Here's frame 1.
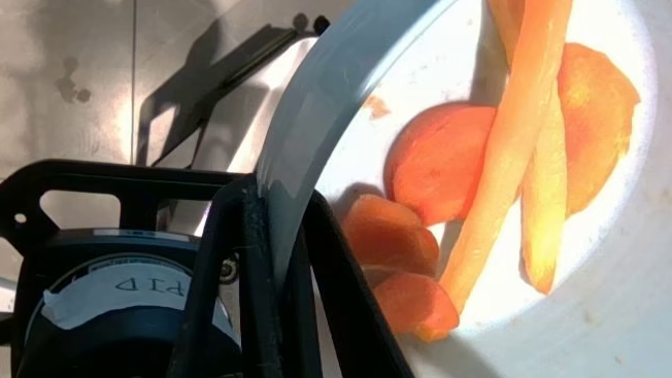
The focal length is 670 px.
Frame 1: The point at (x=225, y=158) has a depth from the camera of 99.0 cm.
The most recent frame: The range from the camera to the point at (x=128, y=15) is 102.5 cm.
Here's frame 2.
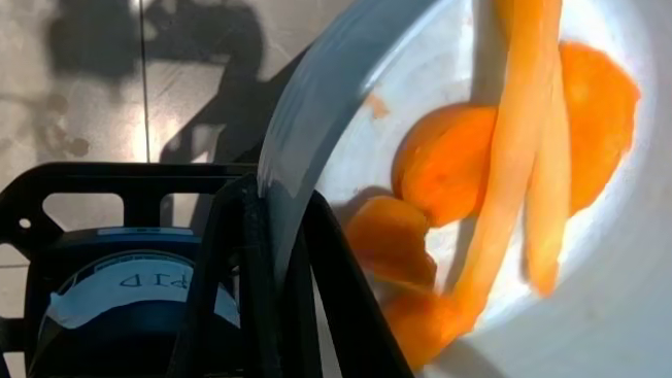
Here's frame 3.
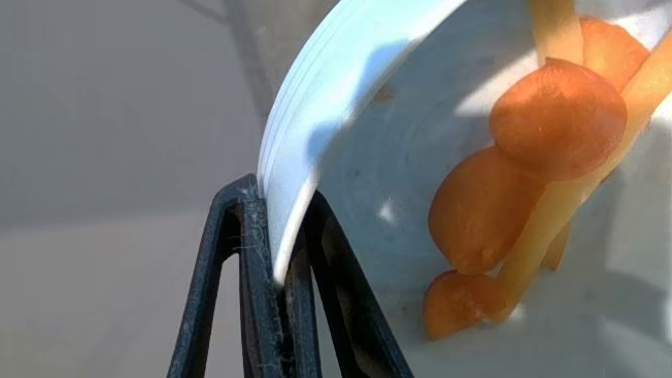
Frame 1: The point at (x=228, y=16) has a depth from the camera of 107.2 cm.
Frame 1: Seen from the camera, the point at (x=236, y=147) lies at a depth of 99.3 cm.
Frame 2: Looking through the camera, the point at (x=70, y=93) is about 72.1 cm away.
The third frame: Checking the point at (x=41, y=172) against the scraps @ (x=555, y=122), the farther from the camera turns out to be the point at (x=41, y=172).
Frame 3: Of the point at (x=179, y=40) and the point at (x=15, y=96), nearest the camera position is the point at (x=15, y=96).
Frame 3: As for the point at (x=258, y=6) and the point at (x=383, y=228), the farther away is the point at (x=258, y=6).
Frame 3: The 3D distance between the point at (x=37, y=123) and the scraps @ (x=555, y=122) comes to 24.5 cm.
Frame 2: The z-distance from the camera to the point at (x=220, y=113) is 77.5 cm.
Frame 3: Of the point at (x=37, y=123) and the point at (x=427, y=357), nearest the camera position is the point at (x=427, y=357).
